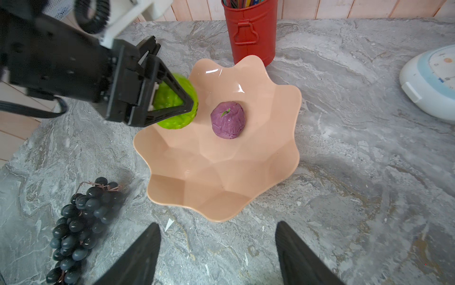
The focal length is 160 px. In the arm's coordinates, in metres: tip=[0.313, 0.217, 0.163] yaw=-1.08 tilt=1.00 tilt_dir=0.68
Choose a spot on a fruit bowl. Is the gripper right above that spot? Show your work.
Fruit bowl: at (221, 211)
Where the gripper would land: (245, 232)
Offset right in the image ≈ -0.018 m
Offset up in the image ≈ 0.020 m
Image right, in the arm's axes = (cos(yaw), sin(yaw)) = (cos(-1.08), sin(-1.08)) = (0.471, -0.882)
Image up, in the arm's axes = (-sin(yaw), cos(yaw)) = (0.882, 0.471)
Move = offset right × image right + offset up × image up = -0.018 × (0.471, -0.882) + 0.020 × (0.882, 0.471) = (0.009, 0.025) m
New position = tip + move = (0.313, 0.217) + (0.009, 0.025) = (0.322, 0.242) m
Distance to move = √(0.009² + 0.025²) = 0.027 m
Lined up (within 0.02 m)? 0.027 ≥ 0.02, so no
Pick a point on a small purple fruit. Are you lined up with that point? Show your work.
Small purple fruit: at (227, 121)
Where the gripper would land: (245, 232)
Offset right in the image ≈ -0.006 m
Offset up in the image ≈ 0.135 m
Image right, in the arm's axes = (cos(yaw), sin(yaw)) = (cos(-1.08), sin(-1.08)) = (0.471, -0.882)
Image up, in the arm's axes = (-sin(yaw), cos(yaw)) = (0.882, 0.471)
Move = offset right × image right + offset up × image up = -0.006 × (0.471, -0.882) + 0.135 × (0.882, 0.471) = (0.116, 0.069) m
New position = tip + move = (0.313, 0.217) + (0.116, 0.069) = (0.429, 0.286) m
Distance to move = √(0.116² + 0.069²) = 0.135 m
Lined up (within 0.02 m)? 0.135 ≥ 0.02, so no
